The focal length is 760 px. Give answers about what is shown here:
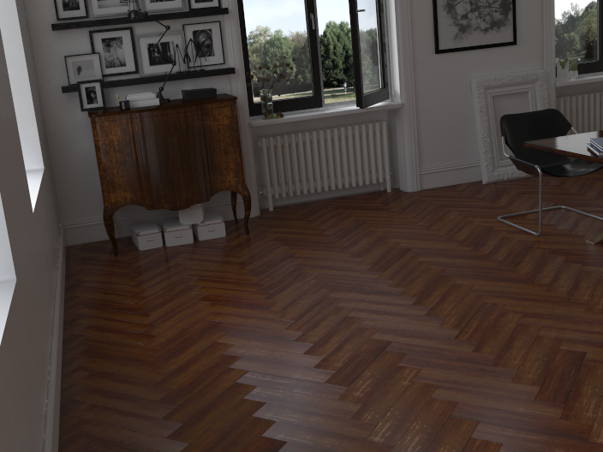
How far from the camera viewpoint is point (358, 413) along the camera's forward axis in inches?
138

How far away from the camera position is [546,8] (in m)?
7.66

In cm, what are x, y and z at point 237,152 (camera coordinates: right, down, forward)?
(-55, -63, 646)

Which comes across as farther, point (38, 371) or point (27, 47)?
point (27, 47)

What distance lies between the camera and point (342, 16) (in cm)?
1052

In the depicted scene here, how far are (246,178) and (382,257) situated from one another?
6.44 feet

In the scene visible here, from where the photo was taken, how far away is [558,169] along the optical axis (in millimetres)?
6116

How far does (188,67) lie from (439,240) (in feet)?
8.91

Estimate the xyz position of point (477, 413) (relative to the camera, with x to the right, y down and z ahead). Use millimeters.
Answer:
(778, 828, 3410)

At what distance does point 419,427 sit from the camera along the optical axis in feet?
10.9

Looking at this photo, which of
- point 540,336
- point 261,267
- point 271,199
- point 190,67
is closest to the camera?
point 540,336

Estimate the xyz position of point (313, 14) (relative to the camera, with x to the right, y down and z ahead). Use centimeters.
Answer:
(11, -204, 729)

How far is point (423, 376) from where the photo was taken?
3793mm

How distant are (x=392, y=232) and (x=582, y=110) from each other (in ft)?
10.7

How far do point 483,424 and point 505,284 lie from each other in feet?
5.76

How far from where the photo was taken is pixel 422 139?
7621 millimetres

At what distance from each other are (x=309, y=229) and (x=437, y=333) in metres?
2.53

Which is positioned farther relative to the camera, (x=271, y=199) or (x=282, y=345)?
(x=271, y=199)

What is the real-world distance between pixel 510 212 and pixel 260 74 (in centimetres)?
267

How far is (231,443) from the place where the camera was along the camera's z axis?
3.34m

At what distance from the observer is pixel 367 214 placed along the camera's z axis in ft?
22.9

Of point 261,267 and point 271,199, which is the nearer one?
point 261,267

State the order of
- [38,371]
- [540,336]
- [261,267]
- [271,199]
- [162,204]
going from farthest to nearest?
1. [271,199]
2. [162,204]
3. [261,267]
4. [540,336]
5. [38,371]
